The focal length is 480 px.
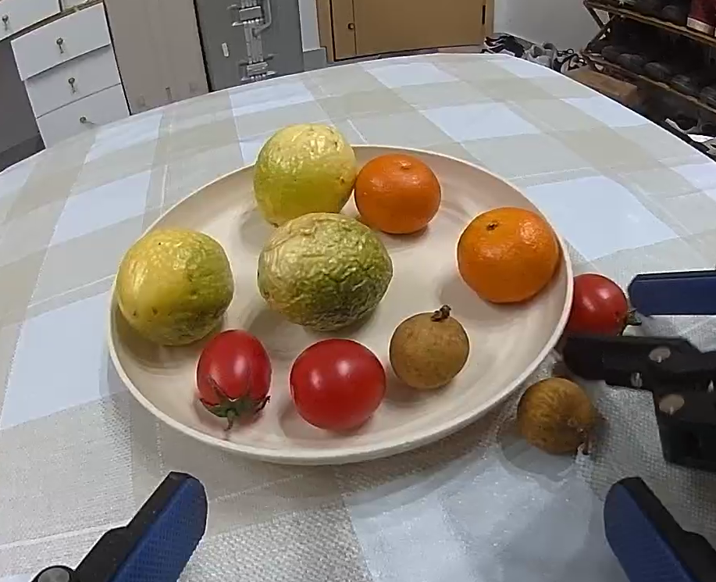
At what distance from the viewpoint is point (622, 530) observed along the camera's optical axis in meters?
0.089

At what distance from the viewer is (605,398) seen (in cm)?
19.0

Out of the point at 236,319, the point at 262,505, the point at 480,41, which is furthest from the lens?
the point at 480,41

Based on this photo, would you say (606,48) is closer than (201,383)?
No

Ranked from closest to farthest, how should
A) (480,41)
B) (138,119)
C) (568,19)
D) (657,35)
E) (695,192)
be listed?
1. (695,192)
2. (138,119)
3. (657,35)
4. (568,19)
5. (480,41)

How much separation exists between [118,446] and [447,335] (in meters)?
0.159

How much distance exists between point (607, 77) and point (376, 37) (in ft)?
4.303

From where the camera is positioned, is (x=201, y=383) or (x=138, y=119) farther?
(x=138, y=119)

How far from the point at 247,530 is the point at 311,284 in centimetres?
10.2

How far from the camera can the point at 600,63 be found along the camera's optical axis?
5.748 ft

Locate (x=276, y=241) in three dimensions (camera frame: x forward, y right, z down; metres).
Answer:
(0.205, -0.036, -0.022)

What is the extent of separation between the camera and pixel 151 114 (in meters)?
0.549

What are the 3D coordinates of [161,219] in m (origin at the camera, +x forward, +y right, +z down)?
(0.275, -0.121, -0.046)

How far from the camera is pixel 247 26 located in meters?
1.690

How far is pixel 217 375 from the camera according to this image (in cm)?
18.4

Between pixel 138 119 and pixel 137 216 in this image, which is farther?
pixel 138 119

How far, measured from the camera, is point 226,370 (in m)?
0.184

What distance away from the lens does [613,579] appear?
0.131 metres

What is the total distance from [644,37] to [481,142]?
1925mm

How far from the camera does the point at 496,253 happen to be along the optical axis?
21.4 cm

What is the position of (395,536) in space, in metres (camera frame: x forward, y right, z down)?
(0.158, 0.012, 0.089)

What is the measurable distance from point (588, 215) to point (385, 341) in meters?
0.184

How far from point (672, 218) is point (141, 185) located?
1.429 feet
